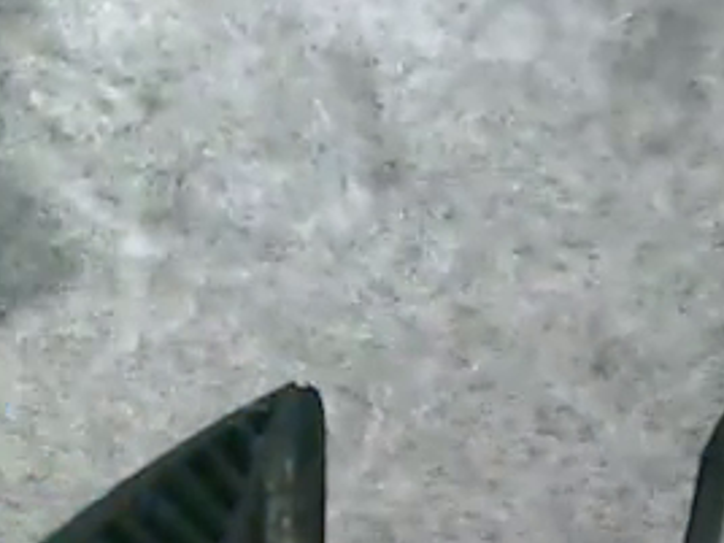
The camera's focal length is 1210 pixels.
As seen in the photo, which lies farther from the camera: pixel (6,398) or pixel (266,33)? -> Pixel (6,398) is farther.
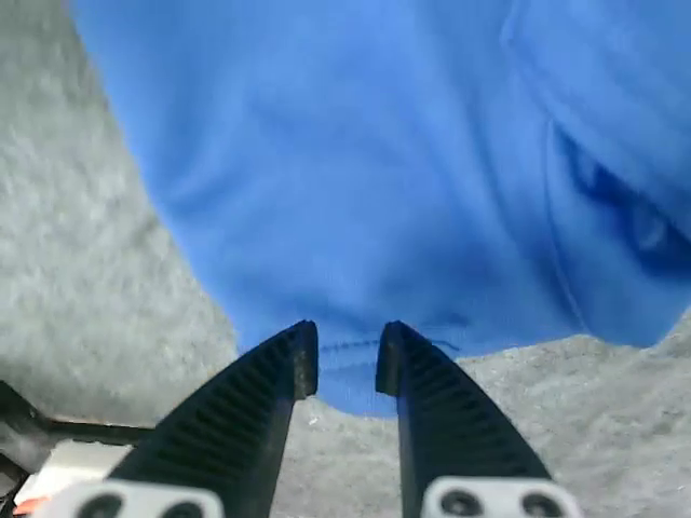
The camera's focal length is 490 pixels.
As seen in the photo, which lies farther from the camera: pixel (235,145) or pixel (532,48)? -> Pixel (235,145) is farther.
